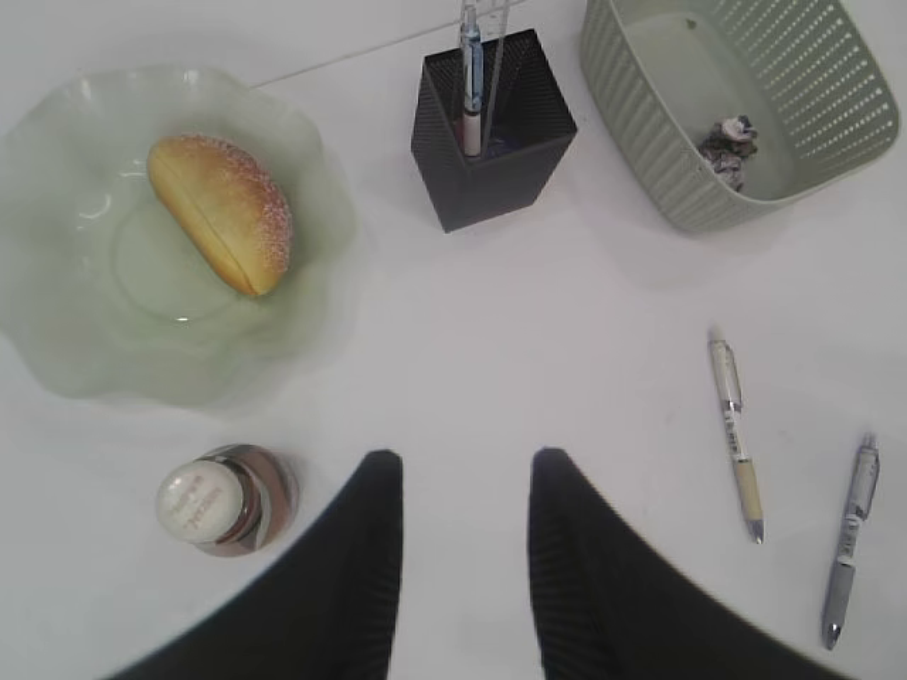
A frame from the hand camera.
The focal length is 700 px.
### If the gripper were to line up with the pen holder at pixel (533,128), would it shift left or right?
Right

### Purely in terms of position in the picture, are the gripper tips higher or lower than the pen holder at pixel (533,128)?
Lower

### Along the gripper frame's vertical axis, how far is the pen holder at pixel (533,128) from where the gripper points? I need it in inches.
Up 0.9 inches

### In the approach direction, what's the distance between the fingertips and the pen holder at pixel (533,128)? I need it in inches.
14.7 inches

